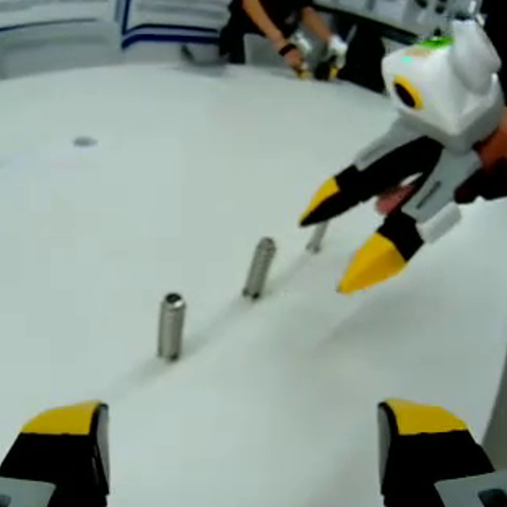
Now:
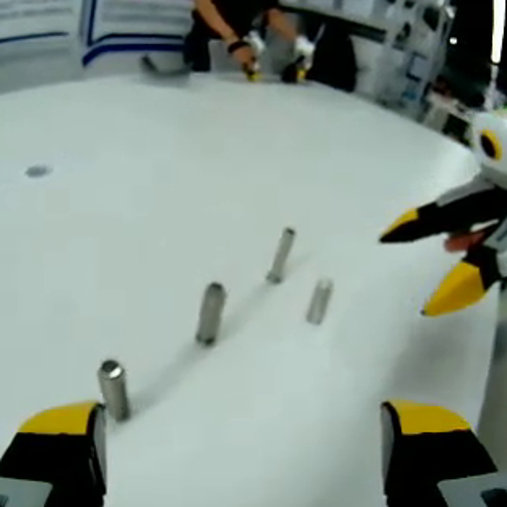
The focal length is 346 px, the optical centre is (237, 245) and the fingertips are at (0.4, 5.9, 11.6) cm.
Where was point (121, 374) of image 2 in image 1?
[182, 307]
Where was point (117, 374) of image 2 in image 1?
[179, 306]
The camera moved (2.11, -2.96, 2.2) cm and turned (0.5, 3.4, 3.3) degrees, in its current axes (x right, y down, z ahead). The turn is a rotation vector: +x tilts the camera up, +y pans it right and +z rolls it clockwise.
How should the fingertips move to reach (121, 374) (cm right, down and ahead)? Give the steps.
In image 1: (182, 307)
Lens distortion: too large to triangulate
Depth ≈ 16.9 cm
Right of the camera ≈ -6.3 cm
Down from the camera ≈ 7.0 cm
From the fingertips = (right, down, depth) − fingertips = (-6.3, 7.0, 16.9) − (0.4, 5.9, 11.6) = (-6.7, 1.1, 5.3) cm
Would closing now pinch that exact spot? no
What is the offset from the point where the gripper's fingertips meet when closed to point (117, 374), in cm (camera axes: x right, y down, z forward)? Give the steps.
In image 1: (179, 306)
Lens distortion: too large to triangulate
Depth ≈ 16.7 cm
Right of the camera ≈ -6.4 cm
Down from the camera ≈ 6.9 cm
From the fingertips = (right, down, depth) − fingertips = (-6.4, 6.9, 16.7) − (0.4, 5.9, 11.6) = (-6.8, 1.0, 5.1) cm
Would closing now pinch that exact spot? no
